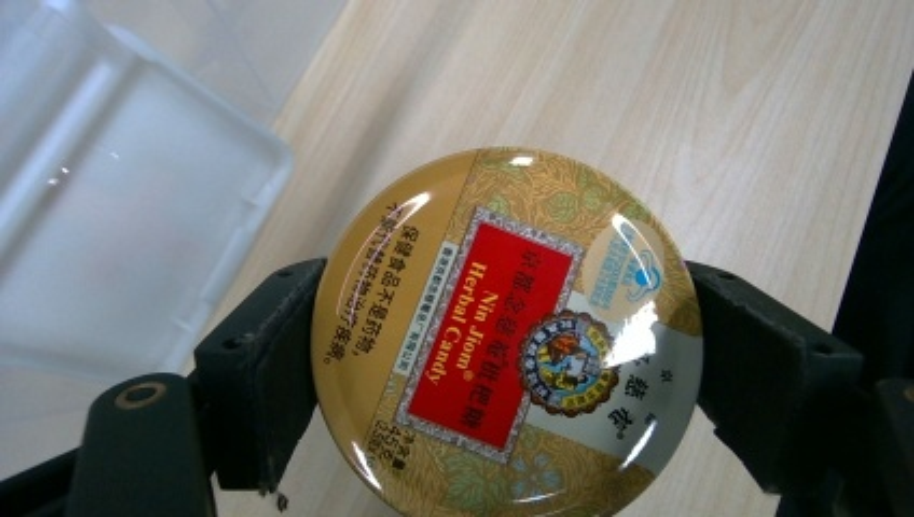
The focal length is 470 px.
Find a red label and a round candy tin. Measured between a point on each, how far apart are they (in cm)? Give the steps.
Red label: at (468, 395), depth: about 7.7 cm
Round candy tin: at (505, 339), depth: about 7.8 cm
Difference across the image: about 1.1 cm
Depth difference = 7.8 - 7.7 = 0.1 cm
Total distance = sqrt(difference across the image^2 + depth difference^2) = sqrt(1.1^2 + 0.1^2) = 1.1 cm
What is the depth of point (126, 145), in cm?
10.0
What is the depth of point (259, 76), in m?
0.186
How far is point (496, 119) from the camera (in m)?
0.188
